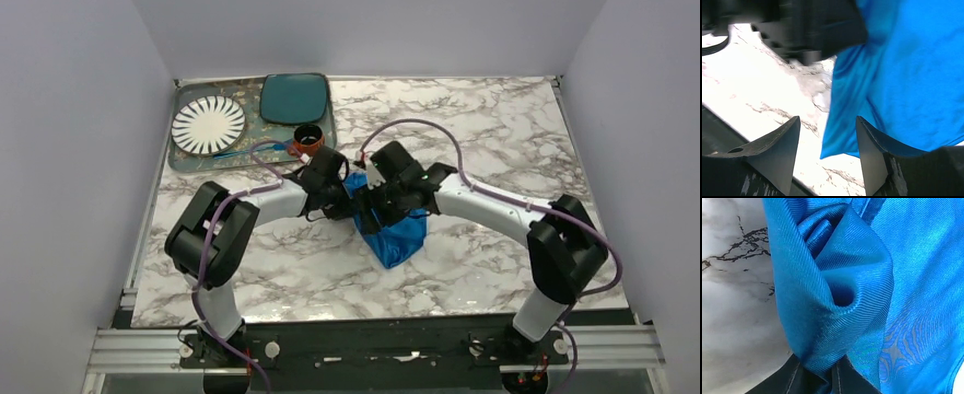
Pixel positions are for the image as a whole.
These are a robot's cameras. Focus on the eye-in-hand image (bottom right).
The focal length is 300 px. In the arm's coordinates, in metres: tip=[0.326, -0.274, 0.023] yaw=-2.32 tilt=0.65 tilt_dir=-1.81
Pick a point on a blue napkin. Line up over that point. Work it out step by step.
Blue napkin: pixel (945, 251)
Where the gripper would land: (813, 344)
Error right in the picture ≈ 0.091 m
Error up in the picture ≈ 0.033 m
Picture right, in the arm's axes = (cos(yaw), sin(yaw)) = (cos(-2.32), sin(-2.32)) = (-0.681, -0.732)
Picture up, in the arm's axes = (-sin(yaw), cos(yaw)) = (0.732, -0.681)
Move = error right * picture right + error up * picture up = 0.091 * (-0.681, -0.732) + 0.033 * (0.732, -0.681) = (-0.038, -0.089) m
Goal = tip + move = (0.326, -0.274) + (-0.038, -0.089) = (0.288, -0.363) m
Length of the move = sqrt((-0.038)^2 + (-0.089)^2) = 0.097 m
Lined up before the move (within 0.02 m)? 0.097 >= 0.02, so no
